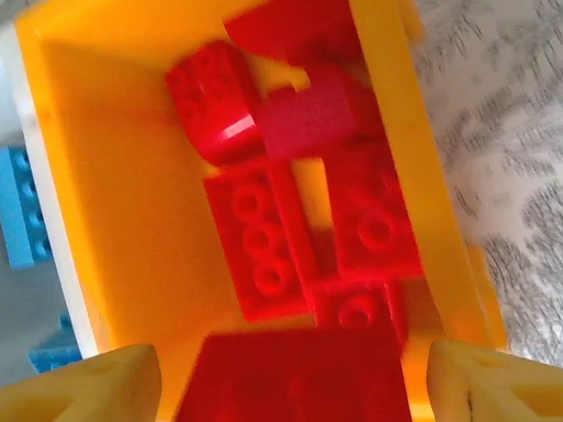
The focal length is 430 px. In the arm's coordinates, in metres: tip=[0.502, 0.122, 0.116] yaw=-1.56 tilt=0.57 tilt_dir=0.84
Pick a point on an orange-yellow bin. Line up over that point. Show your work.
Orange-yellow bin: pixel (100, 179)
Going straight down, the gripper lands at: (370, 285)
Offset right in the image ≈ -0.085 m
Offset up in the image ≈ 0.040 m
Image right, in the arm's axes = (cos(yaw), sin(yaw)) = (cos(-1.56), sin(-1.56)) = (0.011, -1.000)
Image up, in the arm's axes = (-sin(yaw), cos(yaw)) = (1.000, 0.011)
Move = offset right * image right + offset up * image up = -0.085 * (0.011, -1.000) + 0.040 * (1.000, 0.011) = (0.039, 0.085) m
Target = tip + move = (0.502, 0.122) + (0.039, 0.085) = (0.541, 0.207) m
Length of the move = sqrt(0.039^2 + 0.085^2) = 0.094 m
Lined up before the move (within 0.02 m)? 0.094 >= 0.02, so no
